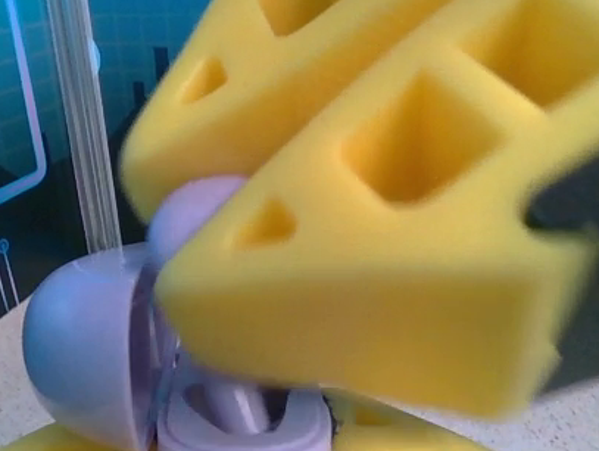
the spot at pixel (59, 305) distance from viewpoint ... 6 centimetres
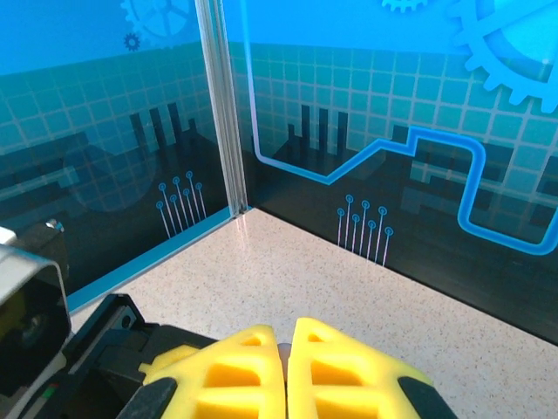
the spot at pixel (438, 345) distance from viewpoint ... 54 centimetres
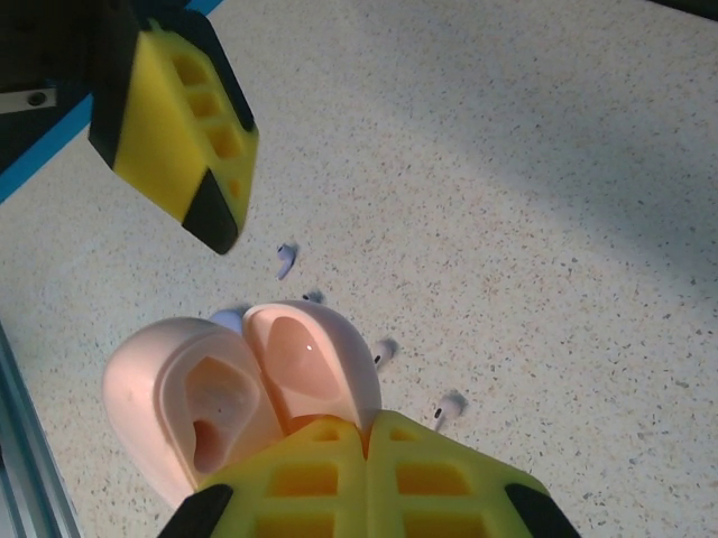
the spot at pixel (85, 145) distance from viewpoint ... 59 centimetres
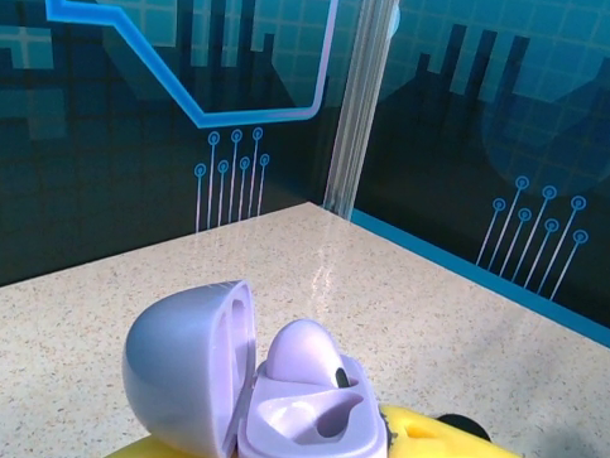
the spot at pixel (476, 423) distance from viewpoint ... 41 centimetres
